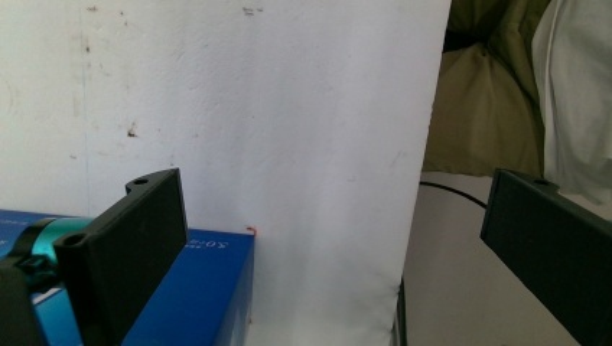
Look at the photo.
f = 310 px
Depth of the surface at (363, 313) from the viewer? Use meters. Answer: 0.306 meters
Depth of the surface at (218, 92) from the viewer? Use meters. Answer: 0.264 meters
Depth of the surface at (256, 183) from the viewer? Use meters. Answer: 0.280 meters
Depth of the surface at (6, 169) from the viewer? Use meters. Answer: 0.277 meters
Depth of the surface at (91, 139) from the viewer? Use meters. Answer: 0.272 meters
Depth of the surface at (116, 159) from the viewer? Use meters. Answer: 0.275 meters
